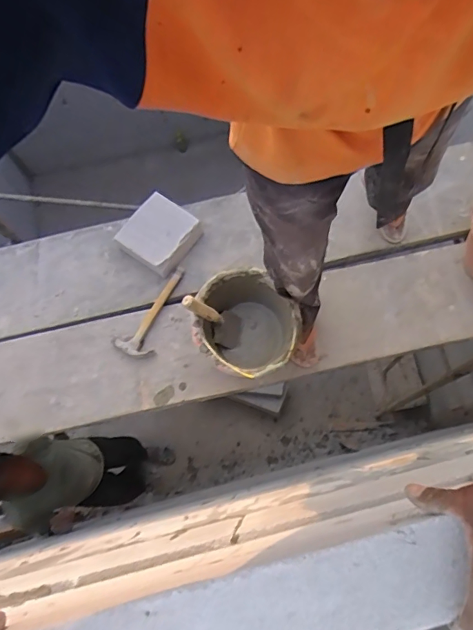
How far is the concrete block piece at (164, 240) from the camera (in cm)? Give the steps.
Edges: (181, 207), (140, 262)
Real span ≈ 21.5 cm
Span in the image = √((181 − 140)² + (262 − 207)²) = 69 px
Focal length ≈ 450 px
Distance = focal length × real span / span in the image = 450 × 21.5 / 69 = 140.2 cm
